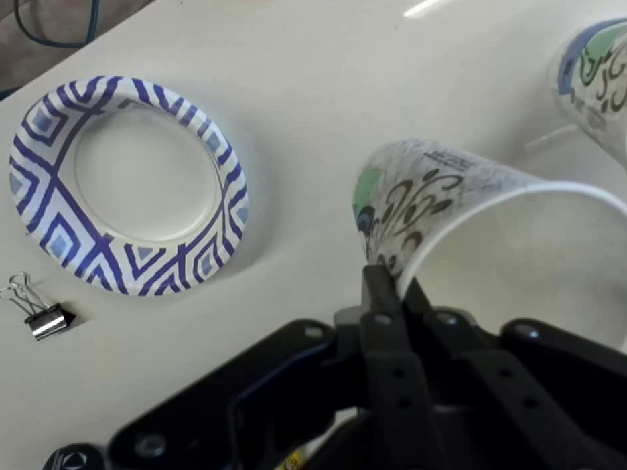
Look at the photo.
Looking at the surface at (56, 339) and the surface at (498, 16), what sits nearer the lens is the surface at (498, 16).
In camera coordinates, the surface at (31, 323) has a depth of 38.8 cm.
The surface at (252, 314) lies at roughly 39.9 cm from the camera.
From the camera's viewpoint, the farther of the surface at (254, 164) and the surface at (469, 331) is the surface at (254, 164).
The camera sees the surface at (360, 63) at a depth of 30.7 cm.
